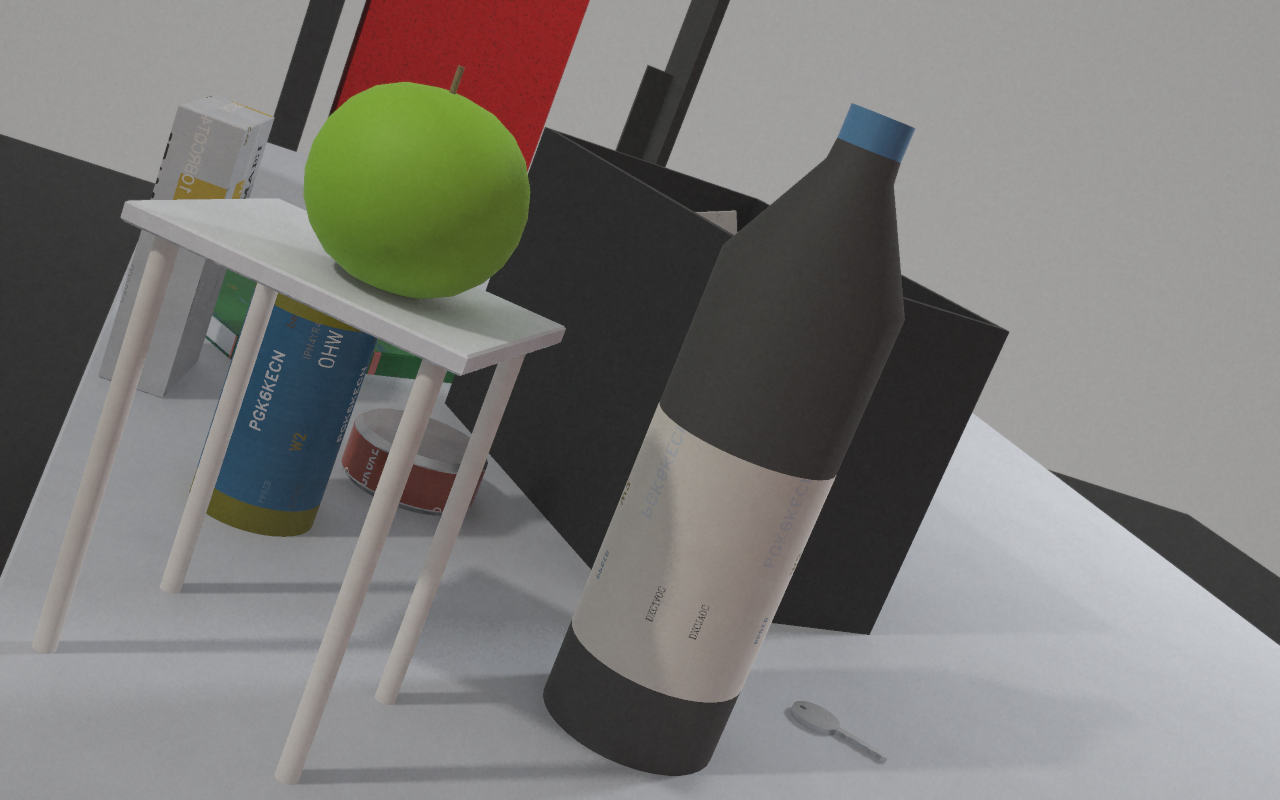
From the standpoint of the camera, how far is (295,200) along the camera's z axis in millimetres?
1563

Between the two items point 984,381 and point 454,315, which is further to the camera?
point 984,381

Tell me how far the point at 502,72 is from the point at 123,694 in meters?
2.642

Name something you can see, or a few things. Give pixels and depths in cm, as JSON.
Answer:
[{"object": "bottle", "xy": [737, 462], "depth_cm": 60.9}]

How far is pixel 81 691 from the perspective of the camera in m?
0.541

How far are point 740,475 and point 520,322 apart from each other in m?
0.122

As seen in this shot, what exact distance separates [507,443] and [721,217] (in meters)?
0.213

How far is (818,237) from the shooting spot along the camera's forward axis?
597 millimetres

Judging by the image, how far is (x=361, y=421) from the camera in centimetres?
84.9

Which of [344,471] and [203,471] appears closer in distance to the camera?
[203,471]

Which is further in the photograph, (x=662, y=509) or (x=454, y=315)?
(x=662, y=509)

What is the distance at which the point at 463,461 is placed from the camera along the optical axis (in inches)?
23.26

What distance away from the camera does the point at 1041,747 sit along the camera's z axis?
86.0 cm

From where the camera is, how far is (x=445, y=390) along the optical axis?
43.14 inches

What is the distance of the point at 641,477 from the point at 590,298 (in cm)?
29.7

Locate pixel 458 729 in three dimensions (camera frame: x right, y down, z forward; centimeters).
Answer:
(-8.0, 14.5, 62.0)

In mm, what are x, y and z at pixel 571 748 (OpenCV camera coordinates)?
(-31, 159, 642)

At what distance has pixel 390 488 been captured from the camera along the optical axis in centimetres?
50.4
